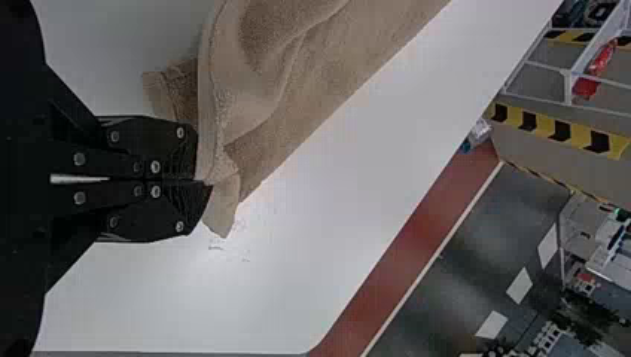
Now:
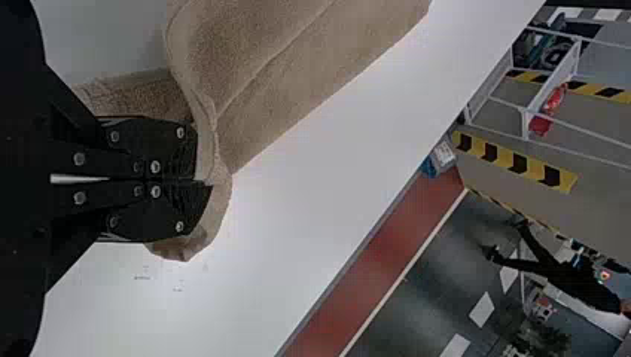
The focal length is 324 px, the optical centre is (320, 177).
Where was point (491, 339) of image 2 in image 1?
[529, 316]
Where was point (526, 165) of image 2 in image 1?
[569, 132]
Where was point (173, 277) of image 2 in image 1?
[242, 248]
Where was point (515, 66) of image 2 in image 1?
[554, 26]
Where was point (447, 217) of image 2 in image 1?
[481, 193]
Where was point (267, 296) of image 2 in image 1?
[326, 268]
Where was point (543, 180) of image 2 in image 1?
[590, 147]
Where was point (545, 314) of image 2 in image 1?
[587, 289]
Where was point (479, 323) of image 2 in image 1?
[517, 299]
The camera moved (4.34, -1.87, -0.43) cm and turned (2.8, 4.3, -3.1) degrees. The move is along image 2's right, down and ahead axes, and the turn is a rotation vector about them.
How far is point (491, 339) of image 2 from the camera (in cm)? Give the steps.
Match in image 1: (529, 316)
Lens distortion: small
Without the rotation = (529, 316) rotated by (-2.8, -4.3, 3.1) degrees = (492, 339)
Parallax in x = 492 - 491 = 1 px, too small to triangulate
Depth by eye ~ 866.0 cm
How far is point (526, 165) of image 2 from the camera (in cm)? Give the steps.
Match in image 1: (569, 132)
Lens distortion: small
Without the rotation = (569, 132) rotated by (-2.8, -4.3, 3.1) degrees = (533, 162)
Parallax in x = 533 - 526 = 7 px, too small to triangulate
Depth by eye ~ 199.7 cm
